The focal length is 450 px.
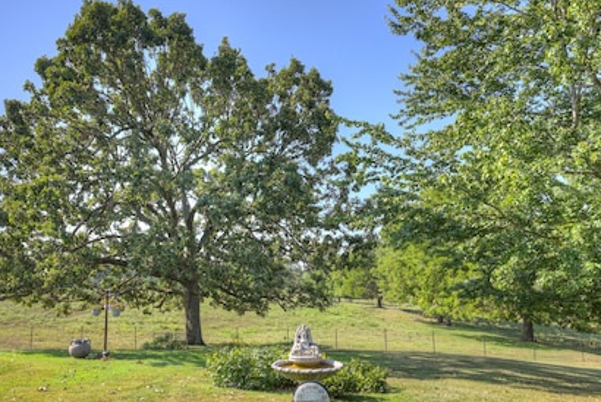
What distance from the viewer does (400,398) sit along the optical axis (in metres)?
11.3

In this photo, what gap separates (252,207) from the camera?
67.9 feet

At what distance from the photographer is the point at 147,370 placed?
14792 mm

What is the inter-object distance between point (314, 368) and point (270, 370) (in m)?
2.76

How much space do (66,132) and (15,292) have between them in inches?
332

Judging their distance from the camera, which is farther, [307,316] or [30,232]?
[307,316]

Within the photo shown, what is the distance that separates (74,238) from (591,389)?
70.0 ft

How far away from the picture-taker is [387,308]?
65264mm

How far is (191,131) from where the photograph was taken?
22496 mm

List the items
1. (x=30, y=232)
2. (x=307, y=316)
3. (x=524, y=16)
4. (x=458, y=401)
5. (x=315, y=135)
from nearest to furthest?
(x=458, y=401)
(x=524, y=16)
(x=30, y=232)
(x=315, y=135)
(x=307, y=316)

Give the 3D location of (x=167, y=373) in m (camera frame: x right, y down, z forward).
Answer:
(-4.49, 5.80, 14.27)

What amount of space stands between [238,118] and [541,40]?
14.8 m

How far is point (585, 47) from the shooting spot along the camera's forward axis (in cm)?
1129

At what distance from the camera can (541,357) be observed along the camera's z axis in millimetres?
28295

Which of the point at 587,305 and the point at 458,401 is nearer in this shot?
the point at 458,401

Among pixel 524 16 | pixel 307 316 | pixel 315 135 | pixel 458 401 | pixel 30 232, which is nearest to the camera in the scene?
pixel 458 401

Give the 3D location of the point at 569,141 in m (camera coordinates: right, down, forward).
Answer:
(6.95, -1.49, 12.31)

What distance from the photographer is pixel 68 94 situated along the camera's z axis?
20704mm

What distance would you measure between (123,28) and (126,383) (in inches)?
646

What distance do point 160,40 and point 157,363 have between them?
49.5ft

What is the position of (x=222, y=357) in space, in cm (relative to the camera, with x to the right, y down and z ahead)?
(-241, 477, 1307)

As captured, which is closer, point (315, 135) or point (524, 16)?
point (524, 16)

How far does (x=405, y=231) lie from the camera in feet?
46.3
